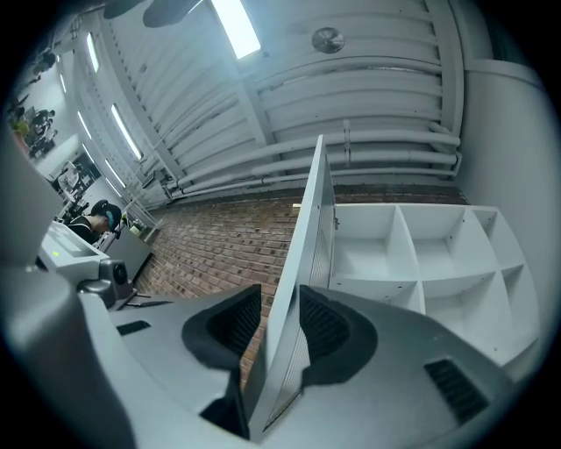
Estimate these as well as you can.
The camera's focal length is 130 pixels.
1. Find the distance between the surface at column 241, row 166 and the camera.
1.33 m.
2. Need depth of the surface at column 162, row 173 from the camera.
2.15 m.
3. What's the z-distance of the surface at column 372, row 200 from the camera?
0.88 m.
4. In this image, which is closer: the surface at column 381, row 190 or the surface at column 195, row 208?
The surface at column 381, row 190.
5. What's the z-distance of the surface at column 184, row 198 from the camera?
2.35 m.
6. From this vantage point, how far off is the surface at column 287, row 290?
0.10 m.
